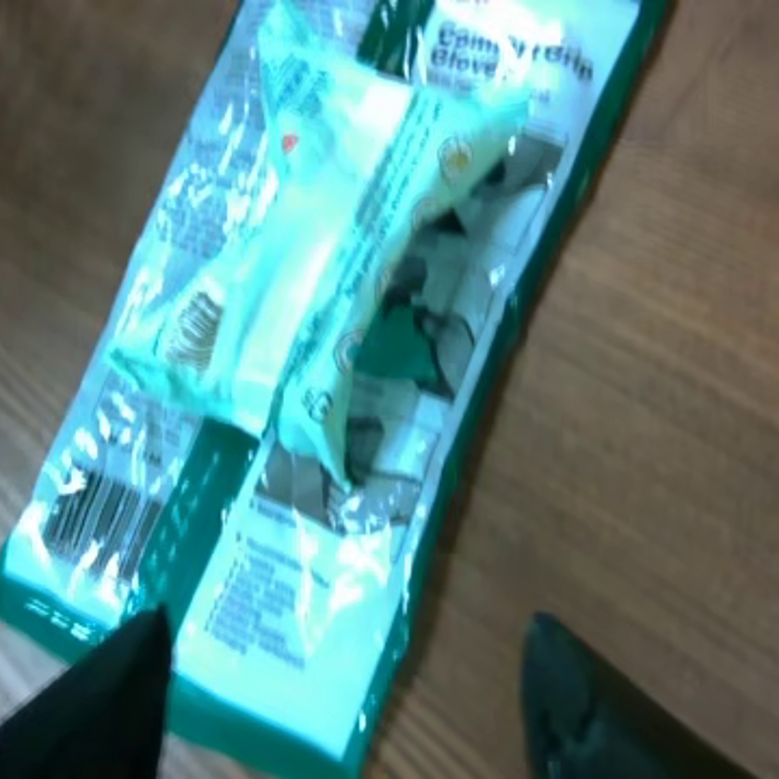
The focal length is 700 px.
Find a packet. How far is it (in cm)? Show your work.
Pixel: (234, 347)
Edge pixels: (225, 421), (388, 79)
Size in pixels = sqrt((388 - 225)^2 + (421 - 79)^2) = 379 px
Actual size ≈ 10.4 cm
Depth = focal length * actual size / size in pixels = 700 * 10.4 / 379 = 19.2 cm
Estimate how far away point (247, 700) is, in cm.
20.9
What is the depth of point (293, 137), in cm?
18.7
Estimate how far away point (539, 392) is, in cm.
20.7
